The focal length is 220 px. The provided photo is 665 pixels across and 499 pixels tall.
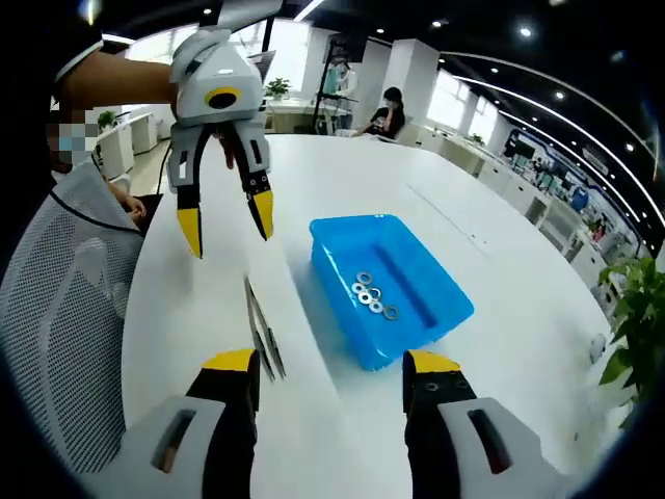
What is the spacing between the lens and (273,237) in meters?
0.293

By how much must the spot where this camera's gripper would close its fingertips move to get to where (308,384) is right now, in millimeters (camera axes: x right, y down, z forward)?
(-27, 48, 36)

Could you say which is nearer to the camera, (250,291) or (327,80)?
(250,291)

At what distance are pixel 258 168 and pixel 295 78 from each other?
3960 mm

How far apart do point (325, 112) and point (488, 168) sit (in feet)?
6.601

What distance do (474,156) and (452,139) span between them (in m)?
0.382

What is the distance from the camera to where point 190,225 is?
16.8cm

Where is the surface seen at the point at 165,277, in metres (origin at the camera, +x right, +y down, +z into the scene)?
(-0.202, 0.027, 0.205)

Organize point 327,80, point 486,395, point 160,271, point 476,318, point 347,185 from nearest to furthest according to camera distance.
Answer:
point 486,395
point 160,271
point 476,318
point 347,185
point 327,80

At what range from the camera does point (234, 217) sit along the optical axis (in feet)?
1.021

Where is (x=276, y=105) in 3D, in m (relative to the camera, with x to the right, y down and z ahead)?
(-0.639, -1.635, 1.961)

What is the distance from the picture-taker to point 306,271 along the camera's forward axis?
10.17 inches

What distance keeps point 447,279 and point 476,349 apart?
10.1 centimetres

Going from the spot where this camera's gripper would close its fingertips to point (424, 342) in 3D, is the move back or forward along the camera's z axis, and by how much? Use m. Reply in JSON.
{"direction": "forward", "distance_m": 0.028}

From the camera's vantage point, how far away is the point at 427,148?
2859 millimetres

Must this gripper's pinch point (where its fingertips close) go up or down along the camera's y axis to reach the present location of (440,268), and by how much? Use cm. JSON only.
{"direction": "up", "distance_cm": 4.6}

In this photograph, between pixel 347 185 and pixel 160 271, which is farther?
pixel 347 185

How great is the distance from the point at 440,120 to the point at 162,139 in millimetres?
6000

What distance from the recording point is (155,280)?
0.648ft

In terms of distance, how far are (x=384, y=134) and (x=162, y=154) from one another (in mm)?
3297

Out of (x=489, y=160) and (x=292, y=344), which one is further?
(x=489, y=160)

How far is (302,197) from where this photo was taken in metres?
0.388

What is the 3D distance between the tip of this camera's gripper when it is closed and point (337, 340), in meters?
0.076

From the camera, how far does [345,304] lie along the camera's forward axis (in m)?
0.190

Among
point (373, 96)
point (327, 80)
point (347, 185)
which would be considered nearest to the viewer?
point (347, 185)

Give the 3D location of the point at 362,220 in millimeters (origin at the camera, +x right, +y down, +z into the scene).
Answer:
(34, -42, 273)

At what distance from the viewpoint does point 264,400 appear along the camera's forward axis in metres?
0.142
